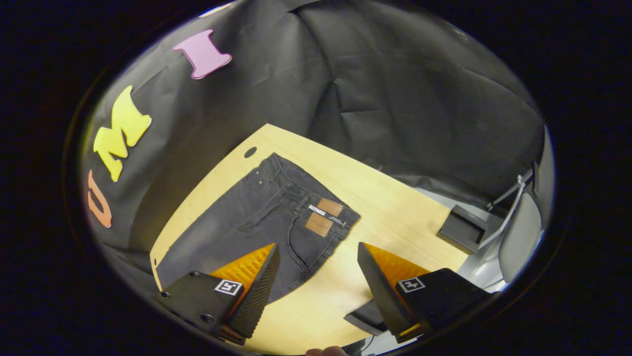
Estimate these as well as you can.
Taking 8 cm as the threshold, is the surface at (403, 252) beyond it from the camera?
yes
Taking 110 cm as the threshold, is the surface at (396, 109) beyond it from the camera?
no
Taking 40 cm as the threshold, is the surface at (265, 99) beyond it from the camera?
yes
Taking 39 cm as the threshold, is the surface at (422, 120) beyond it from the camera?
yes
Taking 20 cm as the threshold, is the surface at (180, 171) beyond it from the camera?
yes
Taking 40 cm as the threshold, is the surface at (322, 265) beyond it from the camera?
no
